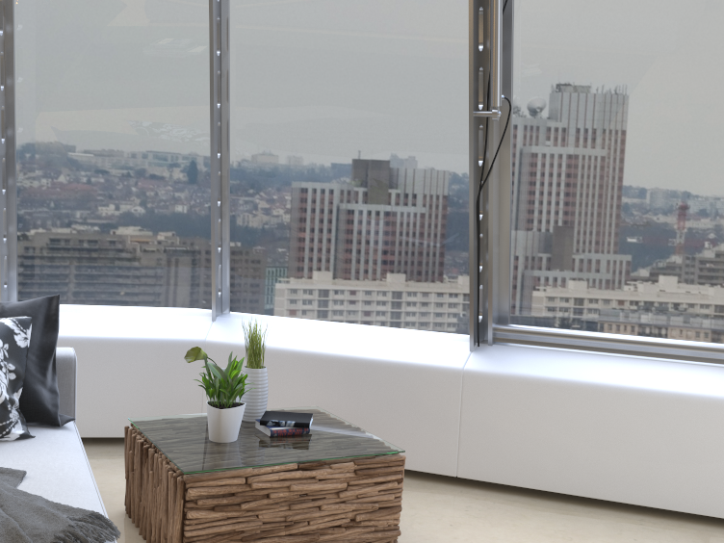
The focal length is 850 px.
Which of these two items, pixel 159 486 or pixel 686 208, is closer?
pixel 159 486

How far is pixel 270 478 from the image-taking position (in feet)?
10.8

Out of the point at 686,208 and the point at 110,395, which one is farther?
the point at 110,395

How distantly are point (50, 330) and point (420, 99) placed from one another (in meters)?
2.25

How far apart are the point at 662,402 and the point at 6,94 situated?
3.89 metres

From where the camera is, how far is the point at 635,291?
4593mm

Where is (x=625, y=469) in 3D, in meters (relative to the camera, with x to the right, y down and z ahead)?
(1.30, 0.98, 4.24)

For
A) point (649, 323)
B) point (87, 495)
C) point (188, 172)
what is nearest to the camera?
point (87, 495)

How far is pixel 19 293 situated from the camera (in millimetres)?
5244

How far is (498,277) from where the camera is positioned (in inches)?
187

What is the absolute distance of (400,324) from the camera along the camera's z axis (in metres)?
5.14

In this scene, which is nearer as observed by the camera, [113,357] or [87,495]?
[87,495]

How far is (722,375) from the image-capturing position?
428 cm

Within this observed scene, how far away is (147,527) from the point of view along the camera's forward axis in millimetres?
3514

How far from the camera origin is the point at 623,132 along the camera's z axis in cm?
435

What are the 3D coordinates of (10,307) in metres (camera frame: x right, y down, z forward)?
(-1.55, 0.16, 3.75)

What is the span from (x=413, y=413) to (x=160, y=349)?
4.99 ft

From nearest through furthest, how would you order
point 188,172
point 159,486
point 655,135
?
point 159,486, point 655,135, point 188,172

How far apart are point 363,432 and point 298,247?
164 cm

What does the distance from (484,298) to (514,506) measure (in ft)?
3.85

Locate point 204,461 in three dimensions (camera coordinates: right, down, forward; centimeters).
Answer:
(-61, 73, 330)

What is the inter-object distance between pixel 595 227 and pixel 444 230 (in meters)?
0.83

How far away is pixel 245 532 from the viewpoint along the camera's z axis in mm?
3287
